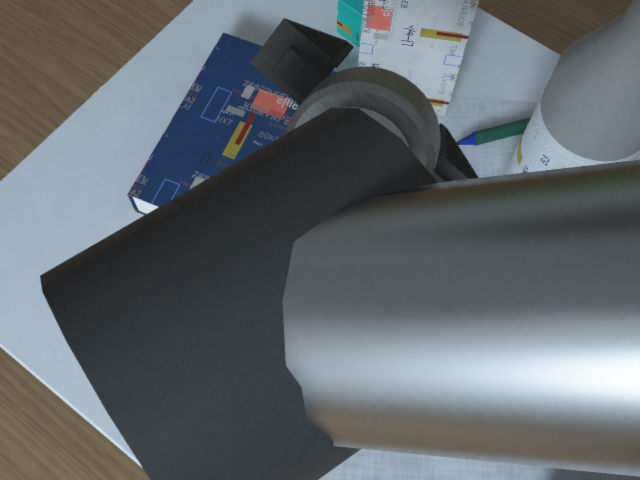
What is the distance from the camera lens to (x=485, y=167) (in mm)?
671

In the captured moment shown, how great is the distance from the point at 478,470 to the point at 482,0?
1333 mm

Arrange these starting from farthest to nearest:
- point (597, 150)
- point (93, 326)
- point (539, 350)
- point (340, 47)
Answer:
point (597, 150)
point (340, 47)
point (93, 326)
point (539, 350)

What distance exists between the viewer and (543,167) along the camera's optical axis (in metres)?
0.538

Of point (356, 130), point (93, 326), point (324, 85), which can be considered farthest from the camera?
point (324, 85)

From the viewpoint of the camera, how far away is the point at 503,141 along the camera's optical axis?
0.682 m

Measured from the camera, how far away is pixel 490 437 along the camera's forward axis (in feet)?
0.510

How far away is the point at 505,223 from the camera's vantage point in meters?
0.152

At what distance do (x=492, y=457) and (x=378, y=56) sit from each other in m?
0.506

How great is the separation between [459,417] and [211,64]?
56.4cm

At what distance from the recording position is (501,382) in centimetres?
14.7

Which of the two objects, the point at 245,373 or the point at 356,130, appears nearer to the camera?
the point at 245,373

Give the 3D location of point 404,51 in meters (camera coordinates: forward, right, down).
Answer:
(0.618, 0.068, -0.153)

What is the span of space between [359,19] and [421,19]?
0.118 m

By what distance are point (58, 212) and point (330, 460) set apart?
0.514 metres

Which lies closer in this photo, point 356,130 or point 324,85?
point 356,130

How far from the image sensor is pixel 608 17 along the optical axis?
5.452ft

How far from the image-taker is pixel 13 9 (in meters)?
1.651

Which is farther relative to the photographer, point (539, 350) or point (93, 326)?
point (93, 326)

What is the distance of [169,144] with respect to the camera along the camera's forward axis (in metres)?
0.638

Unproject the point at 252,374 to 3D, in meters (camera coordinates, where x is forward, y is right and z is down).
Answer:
(0.171, -0.015, 0.030)

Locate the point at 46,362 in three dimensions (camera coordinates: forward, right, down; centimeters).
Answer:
(59.6, -21.4, 9.6)
